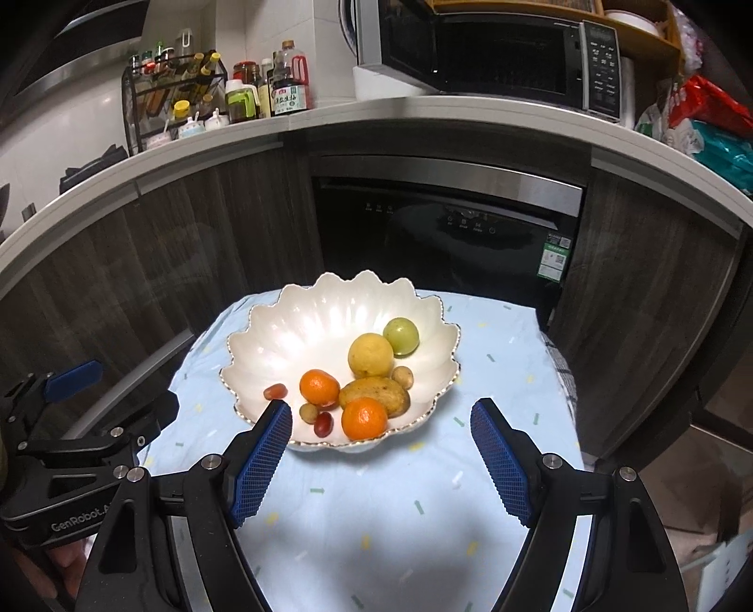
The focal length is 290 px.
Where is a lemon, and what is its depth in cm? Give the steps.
Pixel: (370, 356)
Edges: (348, 355), (393, 355)
Apparent size = 393 - 348 = 45 px
Physical size ~ 5.2 cm
Depth = focal length * physical size / apparent size = 290 * 5.2 / 45 = 33.5 cm
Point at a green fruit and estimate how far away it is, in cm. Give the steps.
Pixel: (401, 332)
Edges: (392, 319), (412, 352)
Apparent size = sqrt((412 - 392)**2 + (352 - 319)**2) = 39 px
Physical size ~ 4.9 cm
Depth = focal length * physical size / apparent size = 290 * 4.9 / 39 = 36.4 cm
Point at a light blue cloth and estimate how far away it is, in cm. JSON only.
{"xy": [406, 523], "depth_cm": 22.2}
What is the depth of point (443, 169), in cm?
44.8
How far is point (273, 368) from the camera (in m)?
0.36
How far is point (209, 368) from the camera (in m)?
0.38
